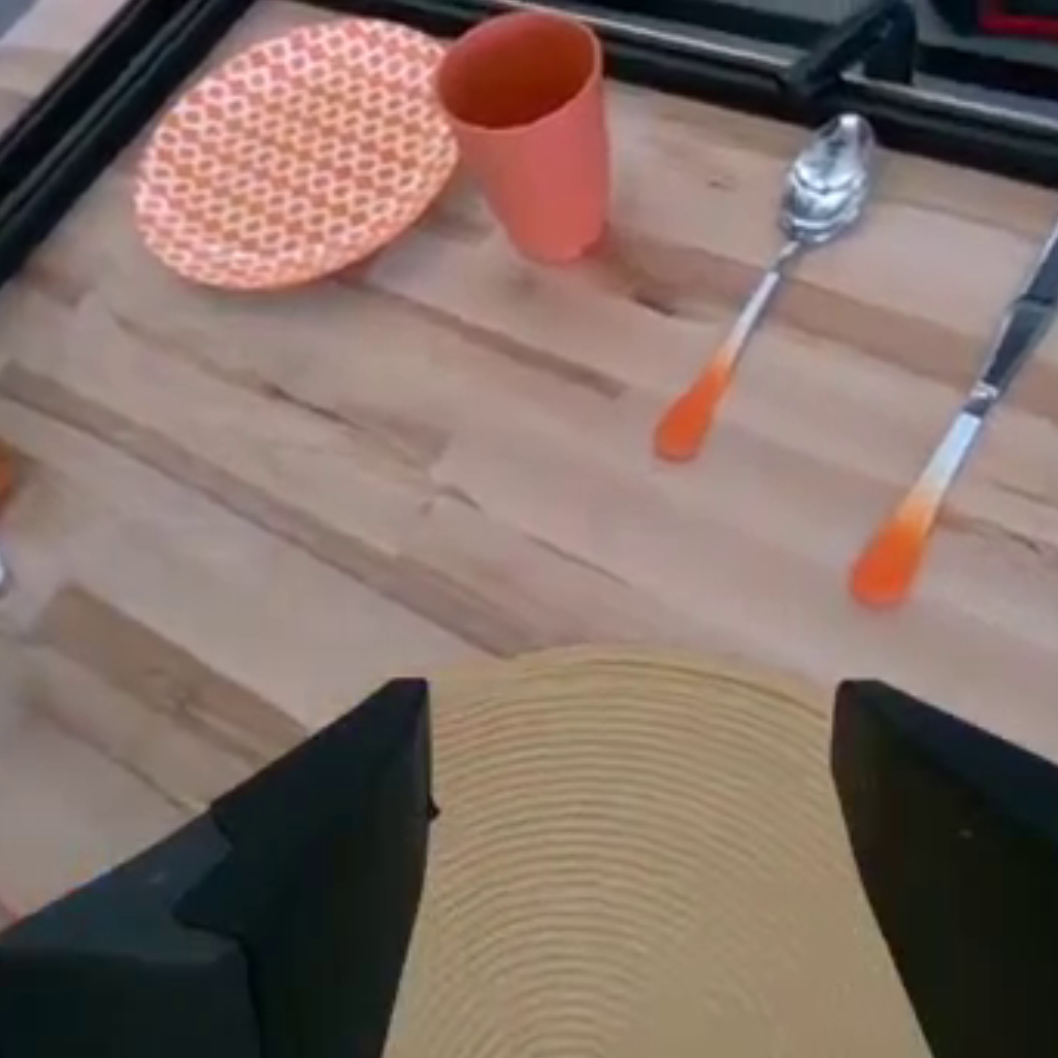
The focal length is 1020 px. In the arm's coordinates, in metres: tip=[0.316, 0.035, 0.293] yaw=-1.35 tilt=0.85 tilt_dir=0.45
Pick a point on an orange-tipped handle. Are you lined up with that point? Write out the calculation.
Orange-tipped handle: pixel (889, 558)
Going straight down, the gripper lands at: (788, 966)
Offset right in the image ≈ 0.058 m
Offset up in the image ≈ 0.161 m
Image right, in the arm's axes = (cos(yaw), sin(yaw)) = (cos(-1.35), sin(-1.35)) = (0.219, -0.976)
Image up, in the arm's axes = (-sin(yaw), cos(yaw)) = (0.976, 0.219)
Move = offset right · image right + offset up · image up = 0.058 · (0.219, -0.976) + 0.161 · (0.976, 0.219) = (0.170, -0.021) m
Goal = tip + move = (0.316, 0.035) + (0.170, -0.021) = (0.486, 0.014) m
Length of the move = √(0.170² + (-0.021)²) = 0.171 m
Lined up (within 0.02 m)? 0.171 ≥ 0.02, so no
